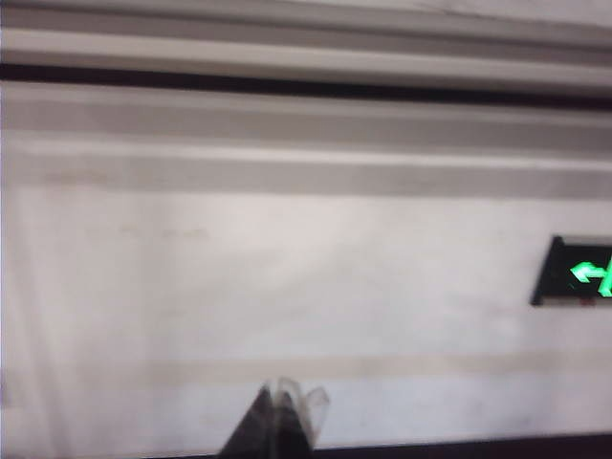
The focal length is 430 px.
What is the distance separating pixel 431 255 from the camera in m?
0.492

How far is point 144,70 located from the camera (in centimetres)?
35.3

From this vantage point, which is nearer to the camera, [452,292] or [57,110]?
[57,110]

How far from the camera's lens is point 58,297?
1.503 feet

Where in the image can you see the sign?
[574, 272]

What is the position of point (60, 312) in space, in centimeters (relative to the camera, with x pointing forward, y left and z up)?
(46.7, 27.1, -8.7)

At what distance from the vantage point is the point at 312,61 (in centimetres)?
35.6

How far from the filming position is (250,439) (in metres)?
0.183

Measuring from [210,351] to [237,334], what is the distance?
4.0cm

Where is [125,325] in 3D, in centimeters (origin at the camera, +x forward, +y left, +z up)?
(48.5, 20.9, -10.5)

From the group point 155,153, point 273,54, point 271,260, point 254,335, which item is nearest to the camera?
point 273,54

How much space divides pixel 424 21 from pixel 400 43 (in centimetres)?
2.5

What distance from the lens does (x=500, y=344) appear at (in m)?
0.576

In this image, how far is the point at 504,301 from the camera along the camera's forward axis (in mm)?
539

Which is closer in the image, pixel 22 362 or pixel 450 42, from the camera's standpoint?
pixel 450 42

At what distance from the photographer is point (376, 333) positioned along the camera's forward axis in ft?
1.763

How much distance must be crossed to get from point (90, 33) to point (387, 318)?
0.416 m

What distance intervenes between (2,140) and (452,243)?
1.466 ft
